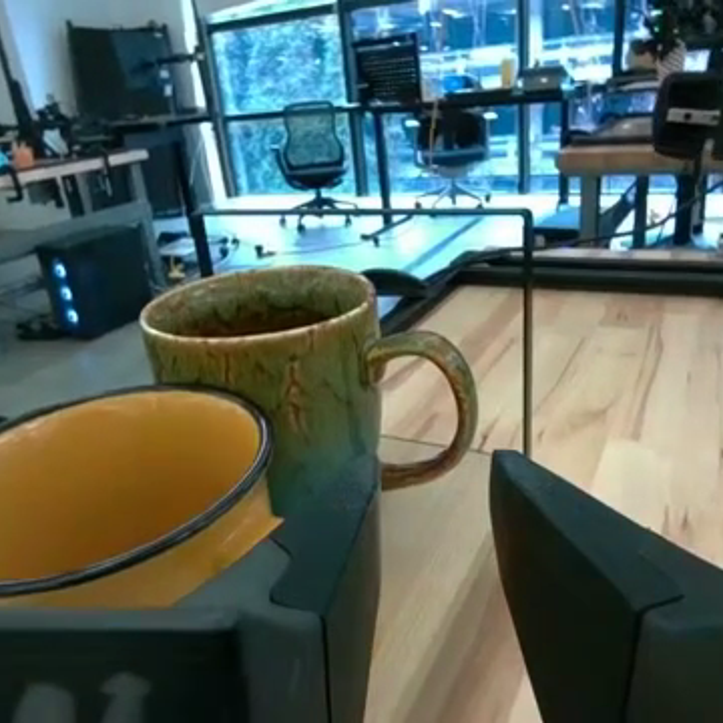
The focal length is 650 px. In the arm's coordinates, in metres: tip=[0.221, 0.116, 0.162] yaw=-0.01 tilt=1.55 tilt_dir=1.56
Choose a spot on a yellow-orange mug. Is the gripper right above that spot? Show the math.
Yellow-orange mug: pixel (99, 505)
Going straight down, the gripper lands: below the picture
Gap right in the picture ~ -0.112 m
Gap up in the picture ~ 0.101 m
Picture right, in the arm's axes = (cos(yaw), sin(yaw)) = (cos(-0.01), sin(-0.01)) = (1.000, -0.010)
Picture up, in the arm's axes = (-sin(yaw), cos(yaw)) = (0.010, 1.000)
Move = gap right * picture right + gap up * picture up = -0.112 * (1.000, -0.010) + 0.101 * (0.010, 1.000) = (-0.111, 0.102) m
Target = tip + move = (0.221, 0.116) + (-0.111, 0.102) = (0.110, 0.218) m
Distance to move = sqrt((-0.111)**2 + 0.102**2) = 0.151 m
Lined up (within 0.02 m)? 0.151 >= 0.02, so no
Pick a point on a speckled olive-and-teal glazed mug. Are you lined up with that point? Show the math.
Speckled olive-and-teal glazed mug: pixel (237, 312)
Going straight down, the gripper lands: below the picture
Gap right in the picture ~ -0.078 m
Gap up in the picture ~ 0.211 m
Picture right, in the arm's axes = (cos(yaw), sin(yaw)) = (cos(-0.01), sin(-0.01)) = (1.000, -0.010)
Picture up, in the arm's axes = (-sin(yaw), cos(yaw)) = (0.010, 1.000)
Move = gap right * picture right + gap up * picture up = -0.078 * (1.000, -0.010) + 0.211 * (0.010, 1.000) = (-0.076, 0.212) m
Target = tip + move = (0.221, 0.116) + (-0.076, 0.212) = (0.145, 0.328) m
Distance to move = sqrt((-0.076)**2 + 0.212**2) = 0.225 m
Lined up (within 0.02 m)? 0.225 >= 0.02, so no
